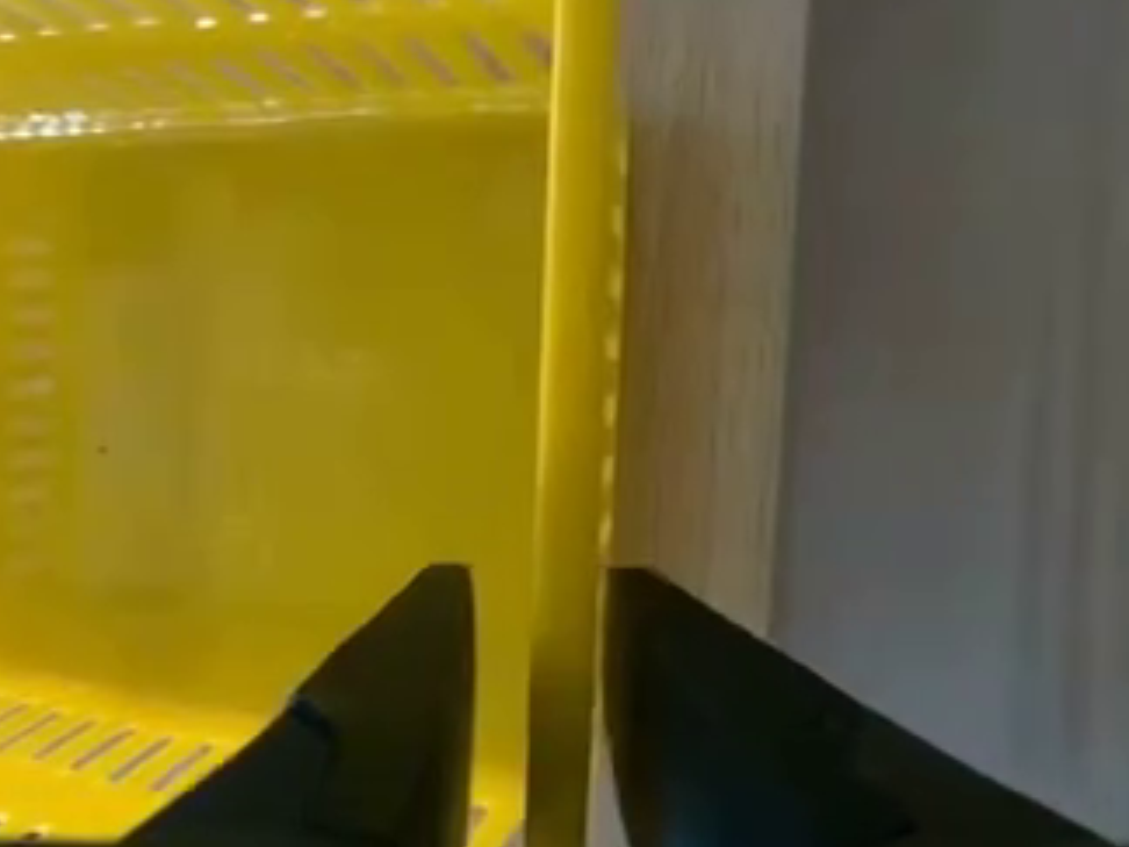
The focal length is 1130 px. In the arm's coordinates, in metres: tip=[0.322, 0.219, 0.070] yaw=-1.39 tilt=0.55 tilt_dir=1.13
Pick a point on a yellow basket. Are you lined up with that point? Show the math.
Yellow basket: at (47, 200)
Spot straight below the gripper: (702, 546)
Offset right in the picture ≈ -0.104 m
Offset up in the picture ≈ 0.054 m
Picture right, in the arm's axes = (cos(yaw), sin(yaw)) = (cos(-1.39), sin(-1.39)) = (0.180, -0.984)
Picture up, in the arm's axes = (-sin(yaw), cos(yaw)) = (0.984, 0.180)
Move = offset right × picture right + offset up × picture up = -0.104 × (0.180, -0.984) + 0.054 × (0.984, 0.180) = (0.034, 0.112) m
Goal = tip + move = (0.322, 0.219) + (0.034, 0.112) = (0.356, 0.331) m
Length of the move = √(0.034² + 0.112²) = 0.117 m
Lined up (within 0.02 m)? 0.117 ≥ 0.02, so no
